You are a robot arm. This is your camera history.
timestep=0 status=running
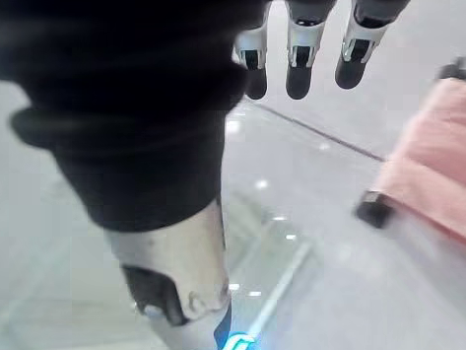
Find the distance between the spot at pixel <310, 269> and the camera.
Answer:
The distance between the lens and the spot at pixel <310, 269> is 19.7 inches.
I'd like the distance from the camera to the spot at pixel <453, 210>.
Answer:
Looking through the camera, the spot at pixel <453, 210> is about 15.8 inches away.
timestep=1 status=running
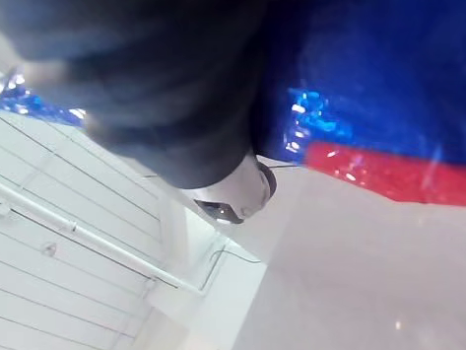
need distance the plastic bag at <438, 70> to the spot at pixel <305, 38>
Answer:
The direct distance between the plastic bag at <438, 70> and the spot at pixel <305, 38> works out to 1.1 inches.
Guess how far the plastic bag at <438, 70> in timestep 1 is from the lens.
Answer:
The photo places the plastic bag at <438, 70> in timestep 1 at a depth of 2.3 inches.
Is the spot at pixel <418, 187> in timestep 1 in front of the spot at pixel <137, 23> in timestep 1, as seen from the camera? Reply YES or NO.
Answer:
NO
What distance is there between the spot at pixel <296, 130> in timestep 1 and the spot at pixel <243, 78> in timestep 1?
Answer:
The Euclidean distance from the spot at pixel <296, 130> in timestep 1 to the spot at pixel <243, 78> in timestep 1 measures 0.8 inches.
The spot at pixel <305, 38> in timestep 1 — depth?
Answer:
The distance between the lens and the spot at pixel <305, 38> in timestep 1 is 2.6 inches.
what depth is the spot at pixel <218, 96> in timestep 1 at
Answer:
As far as I can tell, the spot at pixel <218, 96> in timestep 1 is 2.8 inches from the camera.
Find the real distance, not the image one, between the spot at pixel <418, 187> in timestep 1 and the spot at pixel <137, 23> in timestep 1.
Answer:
The Euclidean distance from the spot at pixel <418, 187> in timestep 1 to the spot at pixel <137, 23> in timestep 1 measures 2.8 inches.
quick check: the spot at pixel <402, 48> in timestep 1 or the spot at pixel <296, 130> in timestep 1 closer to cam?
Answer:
Depth-wise, of the spot at pixel <402, 48> in timestep 1 and the spot at pixel <296, 130> in timestep 1, the nearer is the spot at pixel <402, 48> in timestep 1.
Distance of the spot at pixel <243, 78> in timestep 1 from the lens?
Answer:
From where the picture was taken, the spot at pixel <243, 78> in timestep 1 is about 2.8 inches away.
